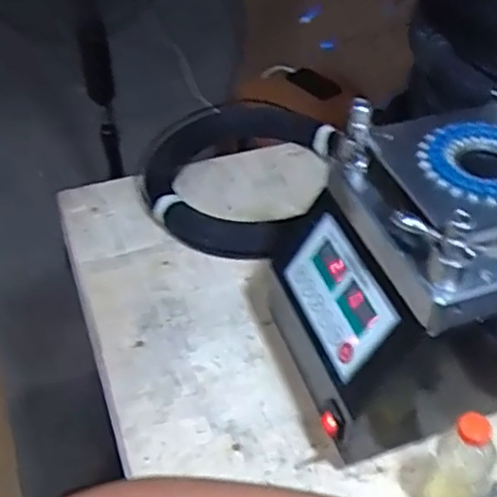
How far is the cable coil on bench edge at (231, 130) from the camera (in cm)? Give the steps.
Edge pixels: (260, 103), (200, 252)
Real span ≈ 23.5 cm
Span in pixels = √((260 - 200)² + (252 - 103)²) = 161 px
Focal length ≈ 680 px
Distance = focal length × real span / span in pixels = 680 × 23.5 / 161 = 99.3 cm
